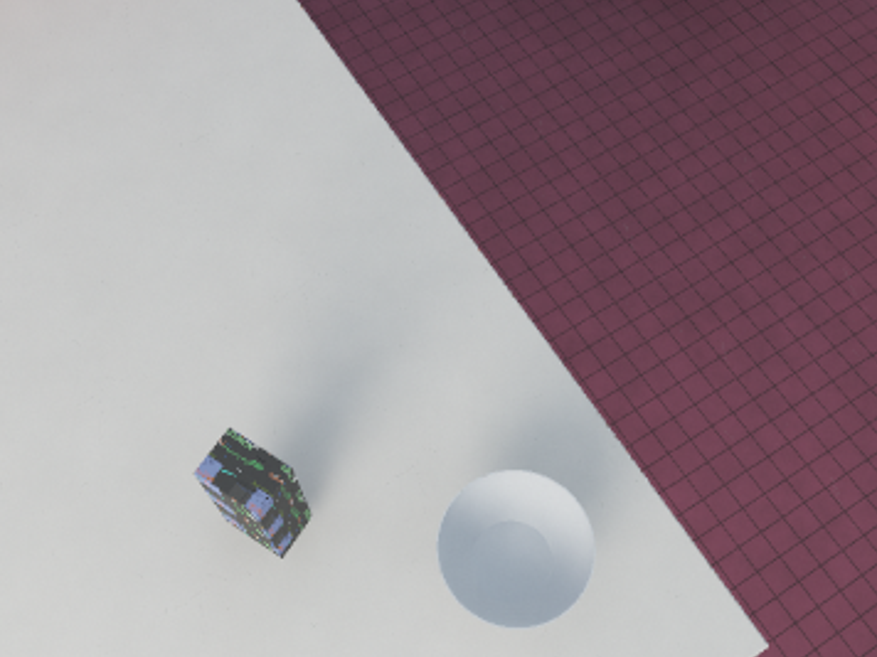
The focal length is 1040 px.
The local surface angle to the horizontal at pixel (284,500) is 89°.
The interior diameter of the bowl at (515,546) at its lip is 12.2 centimetres.
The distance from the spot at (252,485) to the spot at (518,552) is 23.9 centimetres.
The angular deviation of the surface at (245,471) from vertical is 90°.
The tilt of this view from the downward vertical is 25°.
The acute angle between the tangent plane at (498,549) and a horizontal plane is 0°.
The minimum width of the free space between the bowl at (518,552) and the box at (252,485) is 10.9 centimetres.
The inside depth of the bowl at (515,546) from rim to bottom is 5.0 centimetres.
